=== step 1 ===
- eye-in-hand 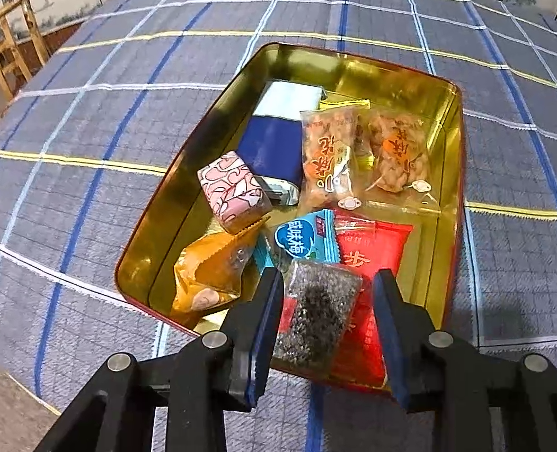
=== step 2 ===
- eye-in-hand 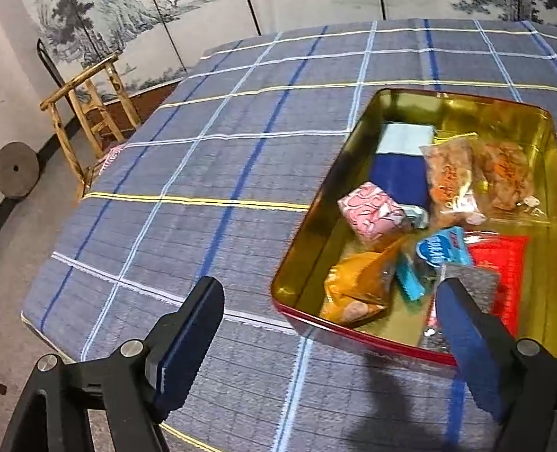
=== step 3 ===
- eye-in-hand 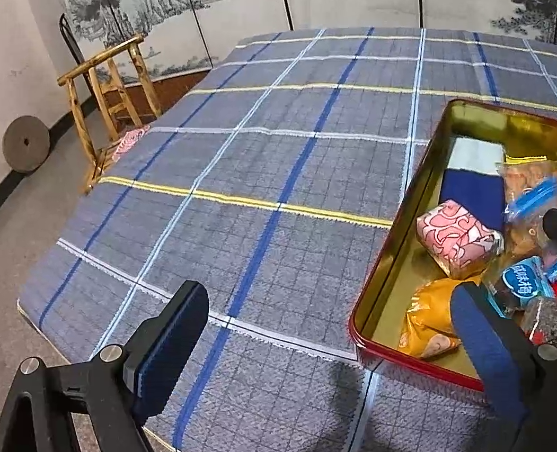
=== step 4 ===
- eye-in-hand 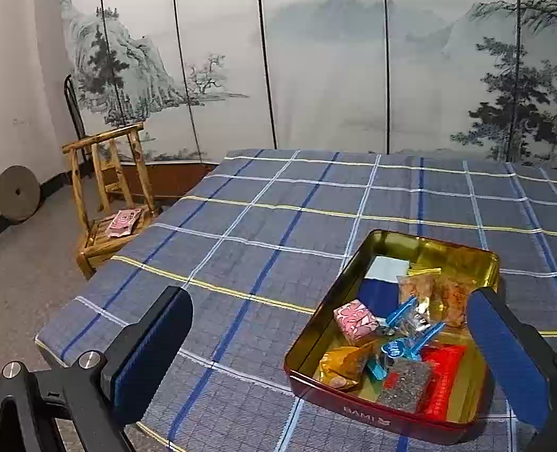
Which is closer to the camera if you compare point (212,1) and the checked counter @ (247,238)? the checked counter @ (247,238)
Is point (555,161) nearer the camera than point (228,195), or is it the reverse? point (228,195)
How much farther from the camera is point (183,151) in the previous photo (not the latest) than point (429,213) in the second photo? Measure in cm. 16 centimeters
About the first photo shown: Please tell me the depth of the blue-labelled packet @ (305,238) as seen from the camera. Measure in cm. about 19 centimeters
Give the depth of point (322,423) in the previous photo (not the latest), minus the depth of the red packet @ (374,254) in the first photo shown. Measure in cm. -3 centimeters
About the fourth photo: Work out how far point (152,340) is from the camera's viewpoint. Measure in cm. about 9 centimeters
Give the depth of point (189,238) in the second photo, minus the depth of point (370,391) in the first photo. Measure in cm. 18 centimeters
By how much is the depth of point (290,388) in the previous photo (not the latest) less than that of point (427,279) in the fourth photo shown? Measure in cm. 16 centimeters
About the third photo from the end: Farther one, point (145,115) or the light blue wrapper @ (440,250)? point (145,115)
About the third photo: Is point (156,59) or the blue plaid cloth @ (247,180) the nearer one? the blue plaid cloth @ (247,180)
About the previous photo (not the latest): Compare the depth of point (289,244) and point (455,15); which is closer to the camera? point (289,244)
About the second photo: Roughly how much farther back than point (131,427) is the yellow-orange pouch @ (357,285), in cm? about 13 centimeters
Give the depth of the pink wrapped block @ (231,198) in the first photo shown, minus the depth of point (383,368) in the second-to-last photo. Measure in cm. 3 centimeters
